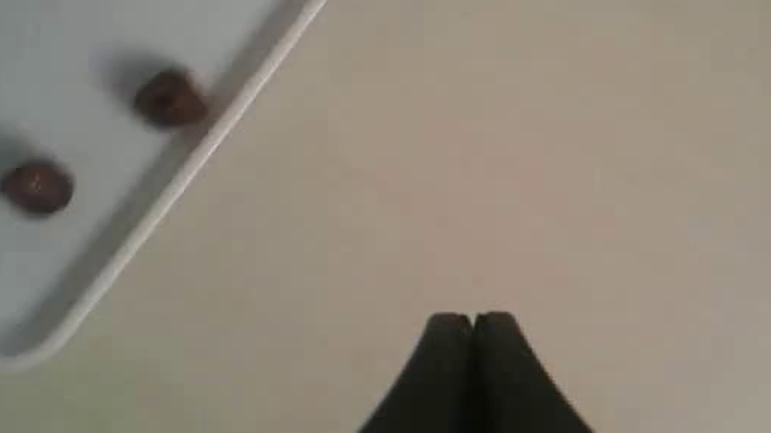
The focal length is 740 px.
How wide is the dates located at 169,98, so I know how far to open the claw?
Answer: approx. 0.027 m
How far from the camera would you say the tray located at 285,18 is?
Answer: approx. 0.353 m
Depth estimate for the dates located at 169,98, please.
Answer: approx. 0.324 m
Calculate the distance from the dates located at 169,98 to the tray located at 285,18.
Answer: approx. 0.066 m
